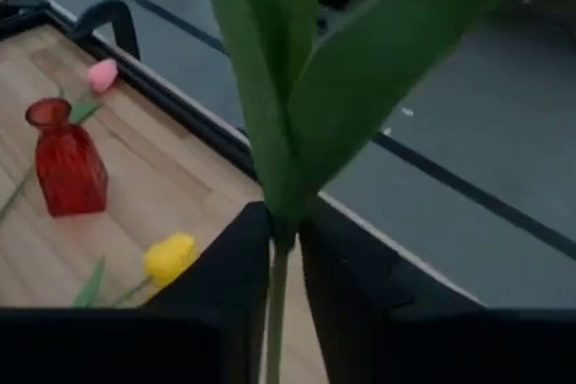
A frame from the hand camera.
Measuring distance in pixels from the image's bottom edge, which of the broad green leaf at <404, 28> or the red vase at <70, 164> is farther?
the broad green leaf
If the picture were gradually cropped from its right side, which of the red vase at <70, 164> or the broad green leaf at <404, 28> would survive longer?
the red vase
Starting at the camera, which would the arm touch after the longer straight move, the broad green leaf at <404, 28> or the red vase at <70, 164>?
the red vase
Suppose the image is rotated 180 degrees. Which of the broad green leaf at <404, 28> or the red vase at <70, 164> would end up nearer the bottom edge?
the broad green leaf
If the gripper pushed the red vase at <70, 164> sideways away from itself, which way would the red vase at <70, 164> slide, left or right, from the camera's view?
left
